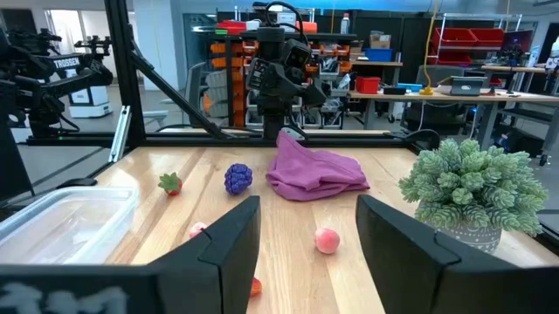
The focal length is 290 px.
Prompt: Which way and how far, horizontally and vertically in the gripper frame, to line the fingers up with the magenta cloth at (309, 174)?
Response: right 3.9 cm, down 15.8 cm

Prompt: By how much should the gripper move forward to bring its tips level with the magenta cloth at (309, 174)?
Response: 39.2 cm

